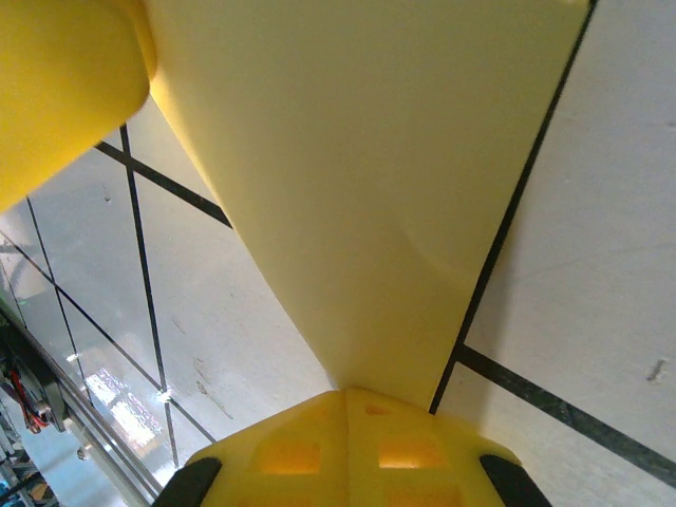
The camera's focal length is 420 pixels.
Question: Determine whether the paper at 369,158 is positioned at a distance of less than 2 inches from the camera.
[1] No
[2] Yes
Answer: [1] No

Question: Estimate depth: the surface at 21,244.
[1] 12.8 inches
[2] 9.1 inches
Answer: [2] 9.1 inches

Question: camera distance: the surface at 354,262 less than the surface at 44,220?
[1] No
[2] Yes
Answer: [2] Yes

Question: Distance of the surface at 173,50 from the lens?
[1] 0.8 inches
[2] 0.4 inches
[3] 3.2 inches
[4] 1.6 inches
Answer: [3] 3.2 inches

Question: From this vantage point, how far off is the surface at 486,375?
[1] 0.6 inches
[2] 5.8 inches
[3] 1.2 inches
[4] 2.7 inches
Answer: [4] 2.7 inches

Question: Estimate how far from the lens the surface at 104,110 is.
[1] 3.6 inches
[2] 2.4 inches
Answer: [2] 2.4 inches

Question: How much distance separates the camera from the surface at 250,235?
[1] 1.9 inches
[2] 3.7 inches
Answer: [2] 3.7 inches

Question: In the actual world, the surface at 44,220 is how far from the paper at 369,158?
[1] 33.0 inches
[2] 12.0 inches
[3] 7.2 inches
[4] 19.9 inches
Answer: [3] 7.2 inches

